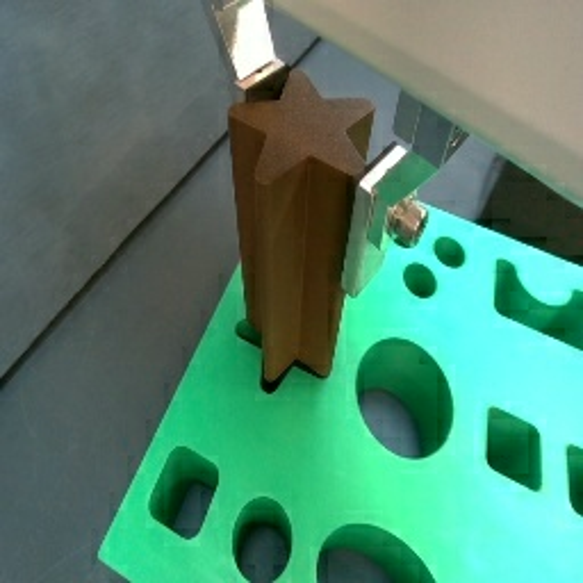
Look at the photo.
**Question:** I'm trying to figure out if pixel (158, 160) or pixel (363, 549) is closer to the camera. Which?
**Answer:** pixel (363, 549)

**Question:** For this image, determine the depth of pixel (347, 395). [mm] Write numbers in words.
**Answer:** one hundred ninety-one millimetres

**Question:** What's the distance to pixel (397, 23) from the camera position? [mm] Write numbers in words.
**Answer:** seventy-one millimetres

**Question:** How far away does pixel (60, 224) sit from the point where this was shot? [mm] Write numbers in words.
**Answer:** two hundred sixty millimetres

**Question:** Give me the depth of pixel (445, 217). [mm] Write numbers in words.
**Answer:** two hundred fifty-seven millimetres

**Question:** Pixel (347, 395) to pixel (158, 160), how far? [mm] Write numbers in words.
**Answer:** two hundred thirty-three millimetres

**Question:** Estimate how far from the lens pixel (577, 306) is. [mm] Write numbers in words.
**Answer:** two hundred thirty-seven millimetres

**Question:** Work out how far pixel (445, 217) is from pixel (397, 23). [mm] Write numbers in words.
**Answer:** two hundred eight millimetres

